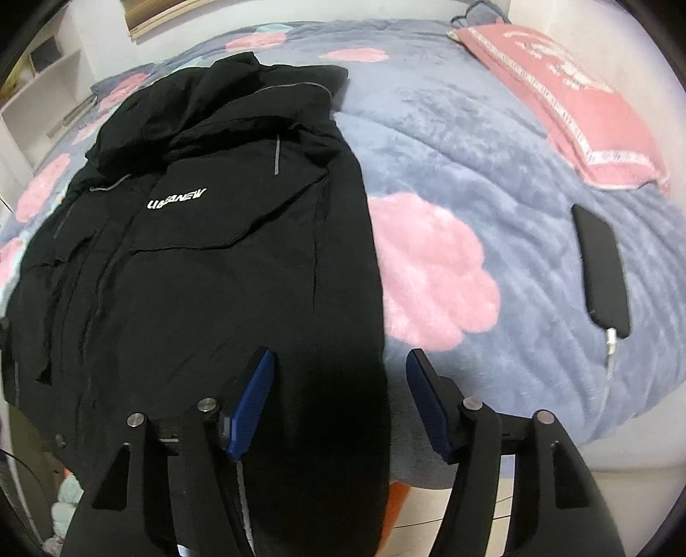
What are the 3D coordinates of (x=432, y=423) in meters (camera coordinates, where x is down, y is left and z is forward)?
(0.046, -0.030, 0.075)

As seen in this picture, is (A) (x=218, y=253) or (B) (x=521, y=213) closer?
(A) (x=218, y=253)

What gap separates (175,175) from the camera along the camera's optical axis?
22.6 centimetres

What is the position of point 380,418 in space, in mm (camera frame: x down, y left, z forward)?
(67, -19, 118)

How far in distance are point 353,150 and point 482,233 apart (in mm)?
148

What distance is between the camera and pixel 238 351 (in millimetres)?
142

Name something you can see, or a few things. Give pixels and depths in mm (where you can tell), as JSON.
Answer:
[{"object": "large black hooded jacket", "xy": [223, 240], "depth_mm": 179}, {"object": "pink pillow", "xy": [570, 103]}, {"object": "black phone", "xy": [603, 266]}, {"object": "grey-blue blanket", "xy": [493, 180], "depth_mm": 224}]

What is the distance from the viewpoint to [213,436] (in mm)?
60

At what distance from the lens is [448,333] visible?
0.506 ft

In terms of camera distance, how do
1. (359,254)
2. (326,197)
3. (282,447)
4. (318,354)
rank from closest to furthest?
(282,447) < (318,354) < (359,254) < (326,197)

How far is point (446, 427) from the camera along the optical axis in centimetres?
6.4

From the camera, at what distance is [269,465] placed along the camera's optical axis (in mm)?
101

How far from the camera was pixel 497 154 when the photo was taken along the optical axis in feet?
0.81

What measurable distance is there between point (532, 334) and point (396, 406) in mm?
111

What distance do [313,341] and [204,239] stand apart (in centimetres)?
11.7

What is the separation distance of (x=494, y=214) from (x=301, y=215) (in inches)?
6.49

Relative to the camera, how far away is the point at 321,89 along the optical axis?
24.8 cm

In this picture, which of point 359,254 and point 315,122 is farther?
point 315,122
